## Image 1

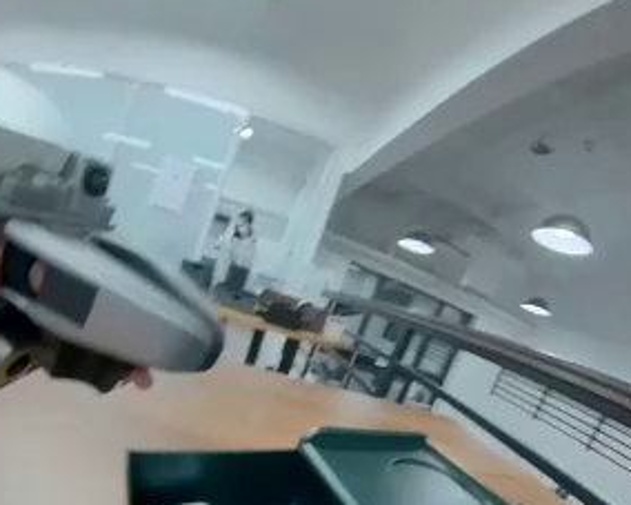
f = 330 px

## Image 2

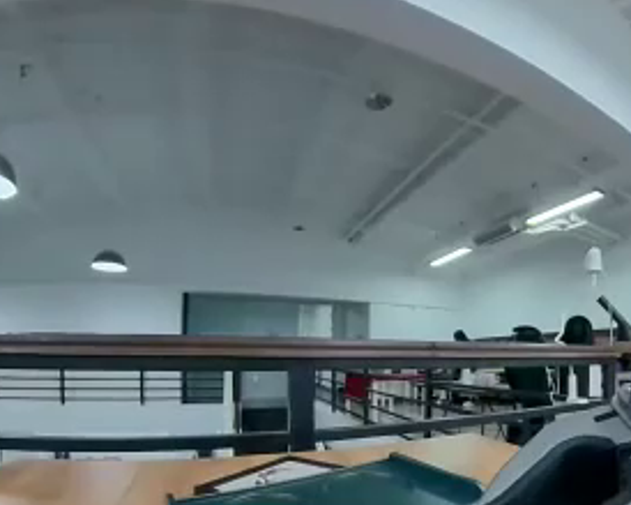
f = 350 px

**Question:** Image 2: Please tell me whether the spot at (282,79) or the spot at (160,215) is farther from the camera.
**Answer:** the spot at (160,215)

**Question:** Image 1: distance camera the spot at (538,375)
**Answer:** 0.82 meters

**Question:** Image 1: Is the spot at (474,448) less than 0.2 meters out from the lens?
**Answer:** nope

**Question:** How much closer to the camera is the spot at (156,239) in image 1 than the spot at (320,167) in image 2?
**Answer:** 1.42 meters

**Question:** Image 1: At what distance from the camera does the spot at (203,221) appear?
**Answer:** 4.05 meters

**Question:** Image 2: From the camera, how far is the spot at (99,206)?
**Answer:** 6.51 meters

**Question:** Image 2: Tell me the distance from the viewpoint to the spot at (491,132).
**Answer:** 3.75 meters

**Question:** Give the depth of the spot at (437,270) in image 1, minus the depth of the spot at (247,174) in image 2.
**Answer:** 1.63 meters

